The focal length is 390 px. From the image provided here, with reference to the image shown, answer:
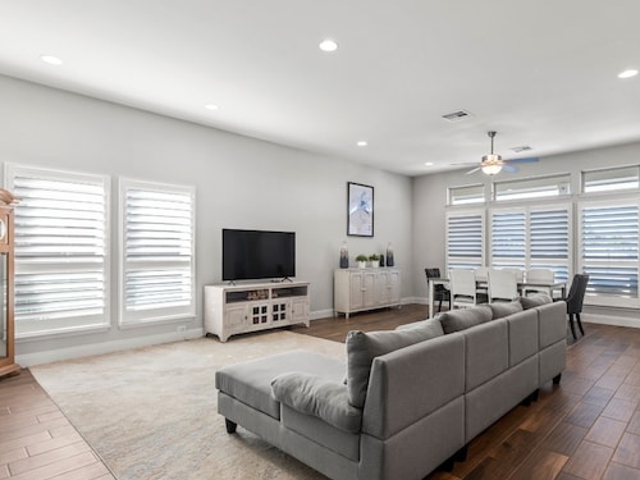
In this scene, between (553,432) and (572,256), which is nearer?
(553,432)

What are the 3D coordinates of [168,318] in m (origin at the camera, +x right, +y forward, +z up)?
(-1.96, 5.28, -1.02)

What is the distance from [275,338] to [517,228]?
16.2ft

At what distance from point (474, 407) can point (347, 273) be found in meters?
4.75

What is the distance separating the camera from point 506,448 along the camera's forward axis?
2.32 meters

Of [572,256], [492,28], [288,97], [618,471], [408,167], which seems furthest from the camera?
[408,167]

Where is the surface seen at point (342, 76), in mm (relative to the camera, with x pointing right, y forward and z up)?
(230, 3911, 1611)

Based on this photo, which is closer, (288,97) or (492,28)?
(492,28)

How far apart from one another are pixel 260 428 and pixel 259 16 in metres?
2.83

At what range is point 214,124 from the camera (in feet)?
18.4

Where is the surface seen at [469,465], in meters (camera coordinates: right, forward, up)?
(0.85, 2.16, -1.28)

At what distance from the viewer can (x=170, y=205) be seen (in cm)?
533

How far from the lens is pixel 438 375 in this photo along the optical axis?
1.98m

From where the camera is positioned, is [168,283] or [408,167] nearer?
[168,283]

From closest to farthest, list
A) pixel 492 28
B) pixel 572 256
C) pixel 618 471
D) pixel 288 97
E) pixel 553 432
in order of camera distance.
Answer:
1. pixel 618 471
2. pixel 553 432
3. pixel 492 28
4. pixel 288 97
5. pixel 572 256

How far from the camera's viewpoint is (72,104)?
4.64 meters

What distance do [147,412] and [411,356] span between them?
224 centimetres

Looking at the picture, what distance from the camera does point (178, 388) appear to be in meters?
3.55

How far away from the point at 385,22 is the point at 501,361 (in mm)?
2584

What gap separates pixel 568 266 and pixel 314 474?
6.21 m

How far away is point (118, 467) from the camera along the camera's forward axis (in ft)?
7.52

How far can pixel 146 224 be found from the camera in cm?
513

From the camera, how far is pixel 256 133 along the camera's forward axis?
19.6 ft
